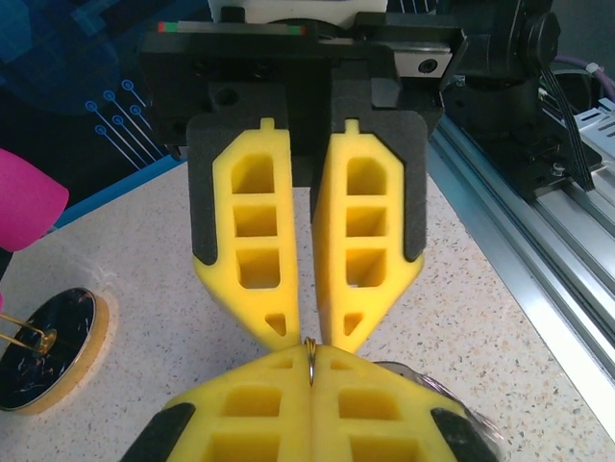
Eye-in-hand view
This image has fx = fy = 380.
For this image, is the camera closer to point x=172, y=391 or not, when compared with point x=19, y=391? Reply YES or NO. YES
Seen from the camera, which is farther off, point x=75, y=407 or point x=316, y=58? point x=75, y=407
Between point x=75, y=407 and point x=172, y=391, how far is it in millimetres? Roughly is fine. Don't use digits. one hundred thirty millimetres
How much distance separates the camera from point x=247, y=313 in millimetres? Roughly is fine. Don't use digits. ninety-one millimetres
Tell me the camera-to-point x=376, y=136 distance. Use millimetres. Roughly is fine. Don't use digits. ninety-seven millimetres
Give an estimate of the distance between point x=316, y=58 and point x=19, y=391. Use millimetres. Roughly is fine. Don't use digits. five hundred sixteen millimetres
